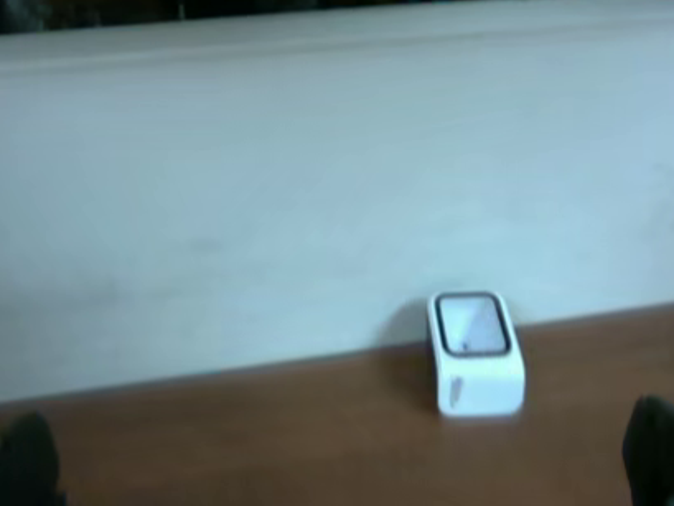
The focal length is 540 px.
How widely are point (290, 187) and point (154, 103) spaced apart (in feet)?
0.508

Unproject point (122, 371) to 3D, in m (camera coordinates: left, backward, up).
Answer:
(0.251, -0.621, -0.139)

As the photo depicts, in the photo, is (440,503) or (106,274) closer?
(440,503)

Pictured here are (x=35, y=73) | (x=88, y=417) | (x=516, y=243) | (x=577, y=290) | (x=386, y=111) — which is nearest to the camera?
(x=35, y=73)

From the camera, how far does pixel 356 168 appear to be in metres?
0.561

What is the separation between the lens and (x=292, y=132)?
0.530 m

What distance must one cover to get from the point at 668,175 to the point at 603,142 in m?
0.107

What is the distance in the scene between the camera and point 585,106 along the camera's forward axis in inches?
22.71

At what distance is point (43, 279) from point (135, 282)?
0.092 metres

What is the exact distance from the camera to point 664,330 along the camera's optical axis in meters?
0.689

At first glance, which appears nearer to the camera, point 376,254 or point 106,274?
point 106,274

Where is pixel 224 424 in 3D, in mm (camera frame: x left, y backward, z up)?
(121, -575, -185)

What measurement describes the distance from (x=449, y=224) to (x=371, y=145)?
0.444 feet

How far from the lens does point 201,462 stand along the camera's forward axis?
0.532 metres

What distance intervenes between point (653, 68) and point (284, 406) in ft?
1.776

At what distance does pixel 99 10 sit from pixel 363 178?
0.290m

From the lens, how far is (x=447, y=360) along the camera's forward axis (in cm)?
55.8

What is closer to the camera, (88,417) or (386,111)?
(386,111)

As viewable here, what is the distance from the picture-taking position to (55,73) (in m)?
0.464

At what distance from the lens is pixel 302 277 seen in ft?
2.000

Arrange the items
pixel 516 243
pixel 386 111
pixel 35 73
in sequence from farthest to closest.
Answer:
pixel 516 243 → pixel 386 111 → pixel 35 73

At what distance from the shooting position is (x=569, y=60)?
1.800ft

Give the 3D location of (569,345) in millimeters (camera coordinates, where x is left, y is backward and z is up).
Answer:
(-289, -669, -115)
